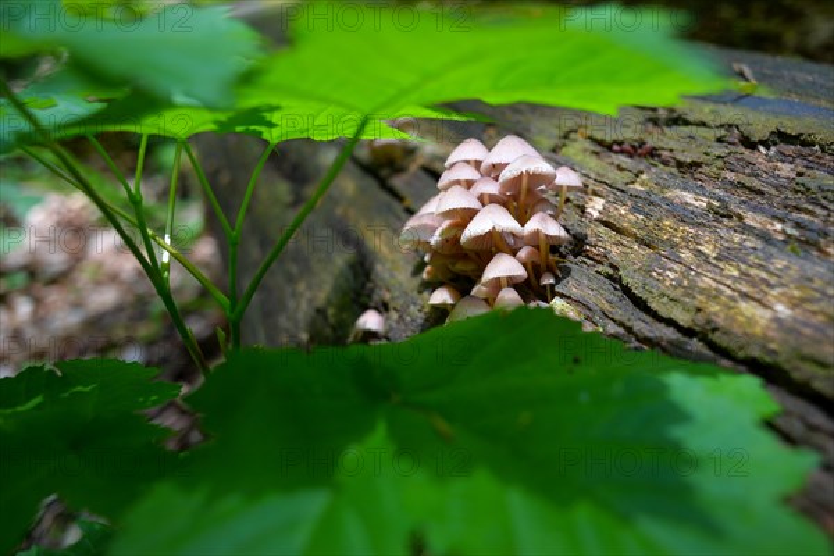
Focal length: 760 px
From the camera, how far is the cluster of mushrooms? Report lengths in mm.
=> 292 mm
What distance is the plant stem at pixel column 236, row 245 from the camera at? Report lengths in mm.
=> 268 mm
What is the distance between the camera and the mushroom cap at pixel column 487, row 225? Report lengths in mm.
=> 291 mm
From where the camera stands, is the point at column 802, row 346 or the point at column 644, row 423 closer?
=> The point at column 644, row 423
